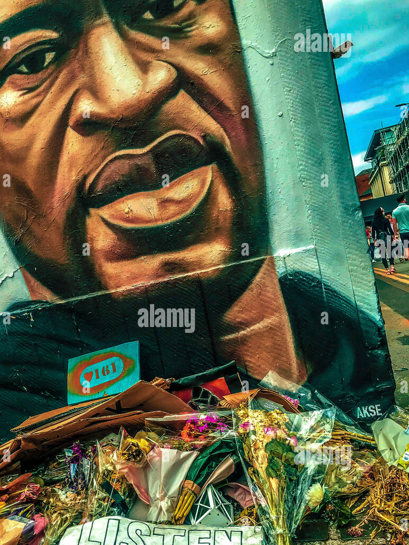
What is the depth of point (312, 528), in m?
3.502
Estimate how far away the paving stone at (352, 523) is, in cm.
339.1
